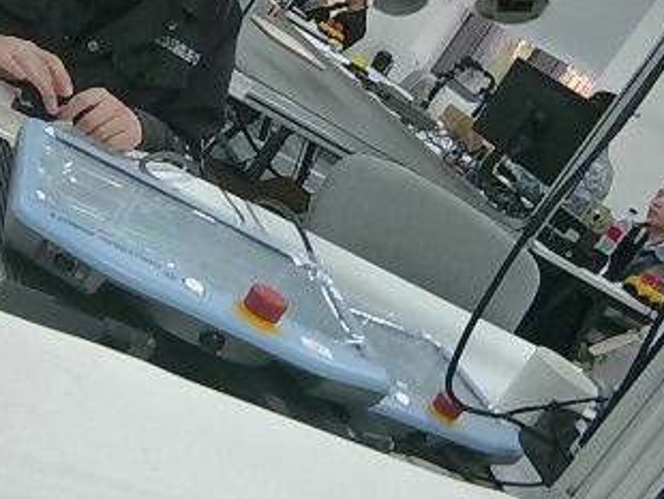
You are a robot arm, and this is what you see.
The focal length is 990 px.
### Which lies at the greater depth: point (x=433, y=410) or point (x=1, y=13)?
That's point (x=1, y=13).

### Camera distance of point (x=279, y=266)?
81.9 cm from the camera.

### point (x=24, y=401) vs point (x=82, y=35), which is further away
Point (x=82, y=35) lies farther out.

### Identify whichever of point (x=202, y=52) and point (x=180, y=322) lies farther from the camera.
Point (x=202, y=52) is further away.

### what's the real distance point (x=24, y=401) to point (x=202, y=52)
Somewhere around 100.5 cm.

